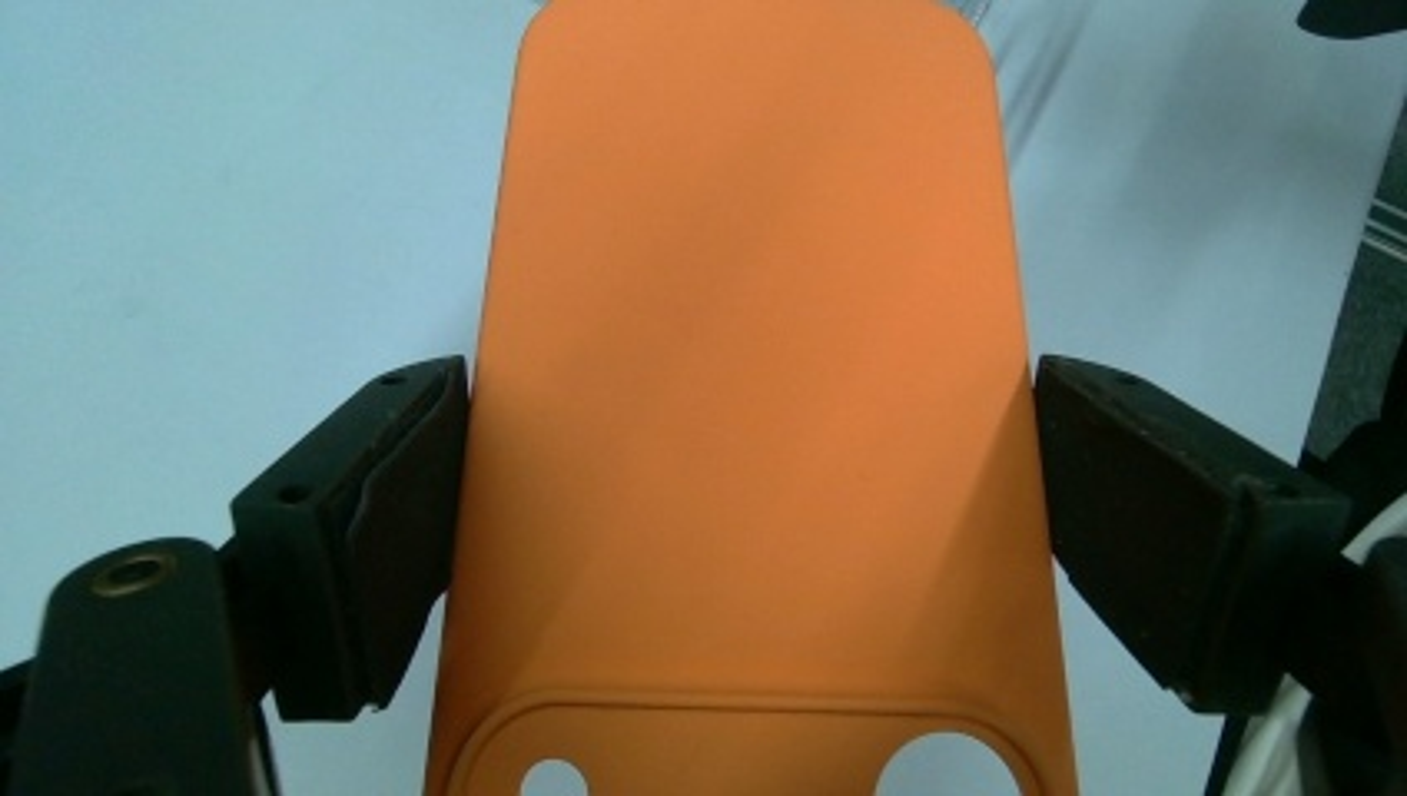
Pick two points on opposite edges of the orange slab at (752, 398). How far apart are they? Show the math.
True span ≈ 6.8 cm
Endpoints: (476, 398), (1030, 398)
Span in pixels = 1030 − 476 = 554 px
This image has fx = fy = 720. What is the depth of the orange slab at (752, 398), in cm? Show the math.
Depth = focal length × true span ÷ span in pixels = 720 × 6.8 ÷ 554 = 8.8 cm
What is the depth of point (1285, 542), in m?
0.065
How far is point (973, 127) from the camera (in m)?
0.098
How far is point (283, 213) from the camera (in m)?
0.251
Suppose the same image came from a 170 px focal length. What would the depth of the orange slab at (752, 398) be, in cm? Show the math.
Depth = focal length × true span ÷ span in pixels = 170 × 6.8 ÷ 554 = 2.1 cm
